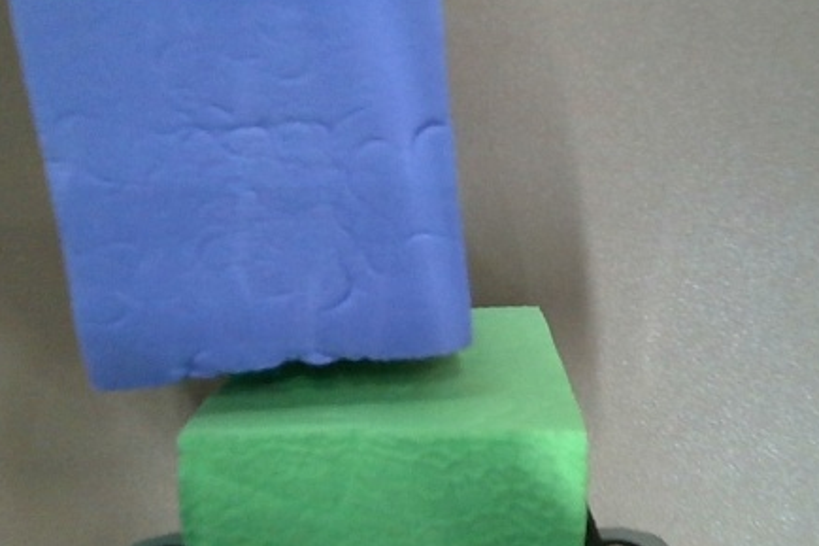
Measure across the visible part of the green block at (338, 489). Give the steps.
True size ≈ 5.8 cm
Edges: (182, 489), (585, 489)
Size in pixels = 585 − 182 = 403 px
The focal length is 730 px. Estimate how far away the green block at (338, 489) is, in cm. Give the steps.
Distance = focal length × true size ÷ size in pixels = 730 × 5.8 ÷ 403 = 10.5 cm
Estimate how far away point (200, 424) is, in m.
0.106
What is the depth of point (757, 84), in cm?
15.8
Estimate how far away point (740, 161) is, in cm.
16.1
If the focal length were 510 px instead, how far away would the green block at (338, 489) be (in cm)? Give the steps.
Distance = focal length × true size ÷ size in pixels = 510 × 5.8 ÷ 403 = 7.3 cm
